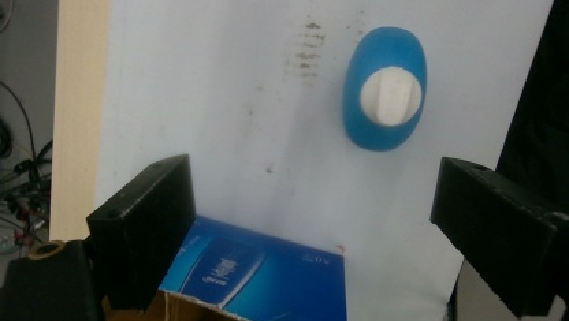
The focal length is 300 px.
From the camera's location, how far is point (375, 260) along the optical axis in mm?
375

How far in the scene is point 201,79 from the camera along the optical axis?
0.375m

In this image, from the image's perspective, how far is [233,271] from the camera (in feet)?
0.968

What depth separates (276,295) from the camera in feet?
0.895

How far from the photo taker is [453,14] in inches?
12.58

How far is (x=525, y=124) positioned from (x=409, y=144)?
0.690 feet

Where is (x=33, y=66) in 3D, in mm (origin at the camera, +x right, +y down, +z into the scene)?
(-974, -366, 1140)

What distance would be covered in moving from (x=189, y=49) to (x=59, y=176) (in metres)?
0.293

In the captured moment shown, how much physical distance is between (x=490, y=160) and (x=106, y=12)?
0.520m

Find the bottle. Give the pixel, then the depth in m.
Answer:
(386,89), 0.160 m

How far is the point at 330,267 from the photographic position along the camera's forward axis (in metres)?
0.347

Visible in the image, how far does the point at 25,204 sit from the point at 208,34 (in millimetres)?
1362

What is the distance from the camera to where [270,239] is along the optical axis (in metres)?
0.380

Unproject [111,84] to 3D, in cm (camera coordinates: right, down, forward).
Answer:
(-23.3, -10.3, 39.7)

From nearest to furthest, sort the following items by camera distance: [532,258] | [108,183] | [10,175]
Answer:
[532,258] < [108,183] < [10,175]

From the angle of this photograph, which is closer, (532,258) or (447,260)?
(532,258)

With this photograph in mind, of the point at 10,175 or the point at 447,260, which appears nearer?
the point at 447,260

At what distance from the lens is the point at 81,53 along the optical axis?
416mm
